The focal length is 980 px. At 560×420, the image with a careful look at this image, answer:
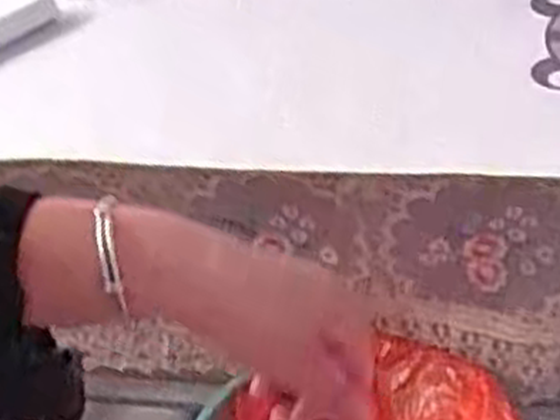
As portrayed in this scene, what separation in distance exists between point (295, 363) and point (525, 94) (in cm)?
32.1

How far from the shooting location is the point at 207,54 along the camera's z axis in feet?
2.843

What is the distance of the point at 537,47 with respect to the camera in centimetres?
70.4

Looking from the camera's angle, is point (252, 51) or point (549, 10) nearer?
point (549, 10)

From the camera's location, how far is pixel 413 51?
80.4cm

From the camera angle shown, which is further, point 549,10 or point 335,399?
point 549,10

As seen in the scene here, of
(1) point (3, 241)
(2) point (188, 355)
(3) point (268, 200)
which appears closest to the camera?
(1) point (3, 241)

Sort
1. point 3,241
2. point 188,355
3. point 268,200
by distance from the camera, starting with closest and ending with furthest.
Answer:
point 3,241 → point 268,200 → point 188,355

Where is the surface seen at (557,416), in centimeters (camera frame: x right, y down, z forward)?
(24.2, 18.0, 84.1)

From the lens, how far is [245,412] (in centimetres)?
79.0

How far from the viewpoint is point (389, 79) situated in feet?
2.565

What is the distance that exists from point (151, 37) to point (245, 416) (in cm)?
34.6

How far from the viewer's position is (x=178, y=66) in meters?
0.869

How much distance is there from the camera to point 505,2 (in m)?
0.813

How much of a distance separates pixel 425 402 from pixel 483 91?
244 mm

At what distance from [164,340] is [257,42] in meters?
0.278

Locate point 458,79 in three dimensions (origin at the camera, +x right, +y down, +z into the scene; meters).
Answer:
(0.134, -0.099, 0.732)

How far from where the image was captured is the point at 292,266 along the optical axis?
462 mm

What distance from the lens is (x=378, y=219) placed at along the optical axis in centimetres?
70.0

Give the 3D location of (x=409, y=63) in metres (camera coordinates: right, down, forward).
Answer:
(0.105, -0.118, 0.786)

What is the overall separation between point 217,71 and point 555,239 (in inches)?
13.01

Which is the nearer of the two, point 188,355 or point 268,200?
point 268,200

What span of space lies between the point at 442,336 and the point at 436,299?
0.118ft
